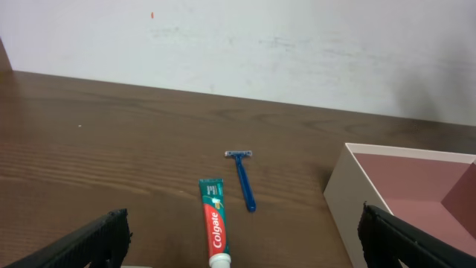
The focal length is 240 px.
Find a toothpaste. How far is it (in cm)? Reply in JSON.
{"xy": [210, 185], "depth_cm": 32.5}
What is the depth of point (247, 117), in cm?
53.6
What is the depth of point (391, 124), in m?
0.592
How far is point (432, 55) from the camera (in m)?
0.555
